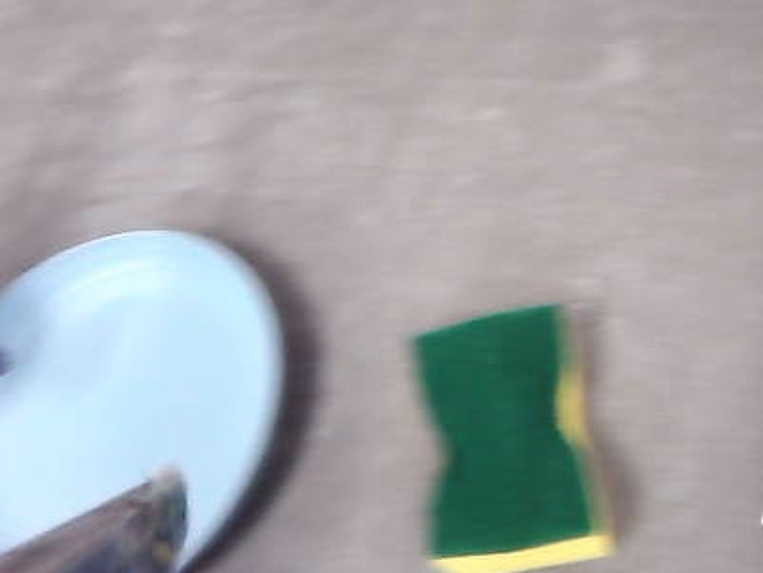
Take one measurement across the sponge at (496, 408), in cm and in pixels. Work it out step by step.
Physical size: about 10.7 cm
Opposite edges: (481, 319), (525, 570)
Apparent size = sqrt((525 - 481)^2 + (570 - 319)^2) = 255 px
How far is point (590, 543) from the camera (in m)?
0.319
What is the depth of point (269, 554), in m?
0.386
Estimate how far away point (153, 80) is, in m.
0.556
